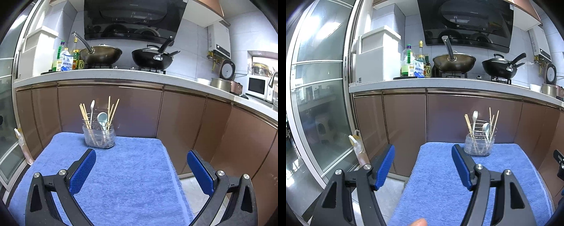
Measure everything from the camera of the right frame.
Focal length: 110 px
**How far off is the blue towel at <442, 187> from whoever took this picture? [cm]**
The z-distance from the camera to the blue towel at <442, 187> is 29.7 cm.

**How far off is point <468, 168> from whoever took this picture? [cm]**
The z-distance from the camera to point <468, 168> is 7.4 cm.

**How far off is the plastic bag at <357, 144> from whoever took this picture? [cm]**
The z-distance from the camera to the plastic bag at <357, 144> is 74.5 cm.

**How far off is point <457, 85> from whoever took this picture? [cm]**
The z-distance from the camera to point <457, 85> is 46.0 cm.

